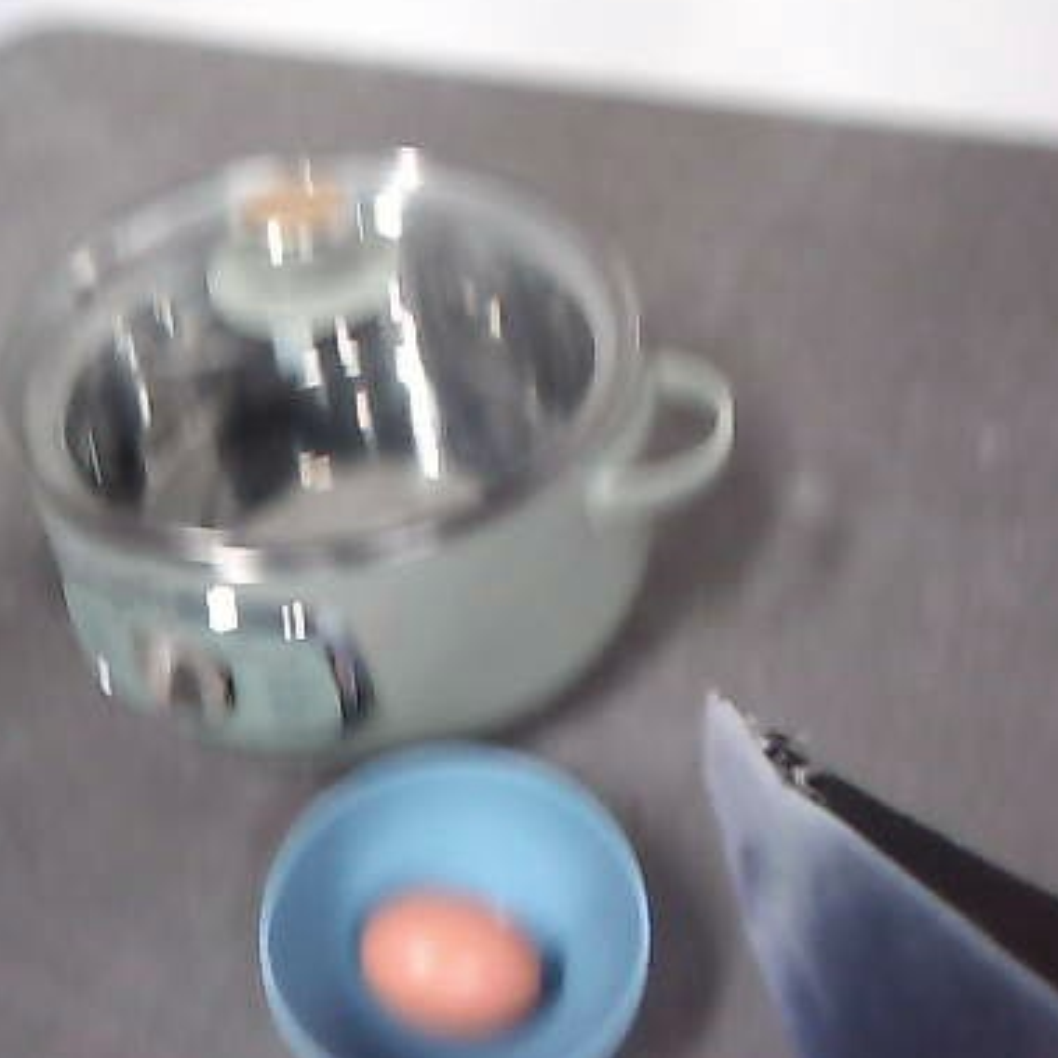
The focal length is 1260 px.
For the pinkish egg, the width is 0.059 meters.
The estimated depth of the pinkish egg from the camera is 0.397 meters.
